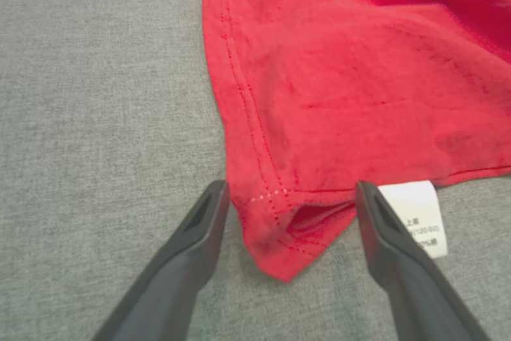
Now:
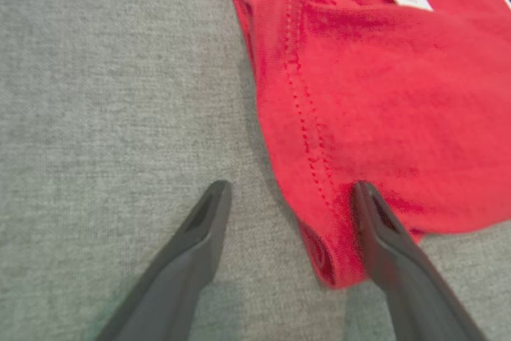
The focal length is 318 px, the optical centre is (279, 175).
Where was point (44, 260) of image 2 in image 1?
[106, 51]
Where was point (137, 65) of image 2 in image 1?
[152, 0]
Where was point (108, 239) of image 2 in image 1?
[135, 46]
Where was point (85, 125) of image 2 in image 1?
[127, 16]
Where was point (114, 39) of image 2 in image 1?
out of view
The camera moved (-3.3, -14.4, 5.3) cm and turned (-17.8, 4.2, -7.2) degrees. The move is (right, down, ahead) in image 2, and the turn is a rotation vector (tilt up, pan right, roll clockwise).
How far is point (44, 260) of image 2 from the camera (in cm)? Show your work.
In image 1: (106, 51)
Lens distortion: too large to triangulate
Depth ≈ 7.5 cm
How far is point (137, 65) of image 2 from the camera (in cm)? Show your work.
In image 1: (152, 0)
Lens distortion: small
Corrected for the turn = (152, 0) rotated by (17.8, -4.2, 7.2) degrees = (120, -196)
Disparity in y = -196 − 65 = -261 px
Pixels from centre = -196 − 175 = -371 px
Depth = (focal length × move down − pixels from centre × move ahead) / disparity = (318 × (-14.4) − (-371) × 5.3) / (-261) = (-4579.2 − (-1966.3)) / (-261) = -2612.9 / (-261) = 10.0 cm
